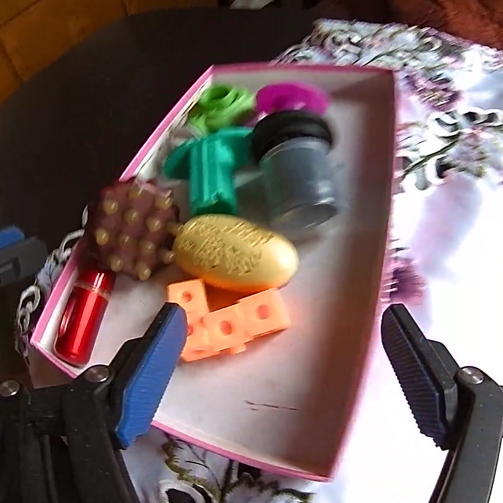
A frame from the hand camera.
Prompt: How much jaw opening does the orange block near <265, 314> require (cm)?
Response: approx. 2.1 centimetres

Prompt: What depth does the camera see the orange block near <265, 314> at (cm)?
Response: approx. 15.6 centimetres

